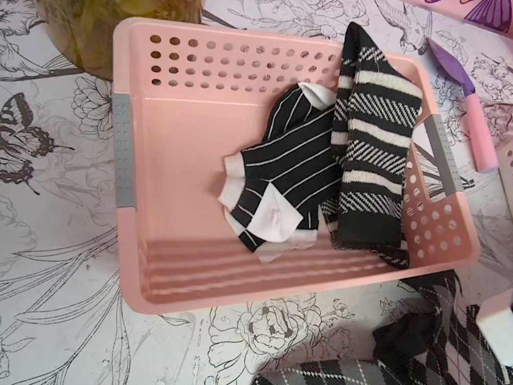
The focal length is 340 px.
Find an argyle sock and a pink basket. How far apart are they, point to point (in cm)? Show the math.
Argyle sock: at (379, 100), depth ~ 33.4 cm
Pink basket: at (200, 81), depth ~ 32.4 cm
Difference in the image plane ~ 17.3 cm
Depth difference = 33.4 - 32.4 = 1.0 cm
Total distance = sqrt(difference in the image plane**2 + depth difference**2) = sqrt(17.3**2 + 1.0**2) = 17.3 cm
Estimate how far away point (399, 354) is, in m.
0.313
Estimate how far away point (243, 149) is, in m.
0.348
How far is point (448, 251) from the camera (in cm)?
32.7
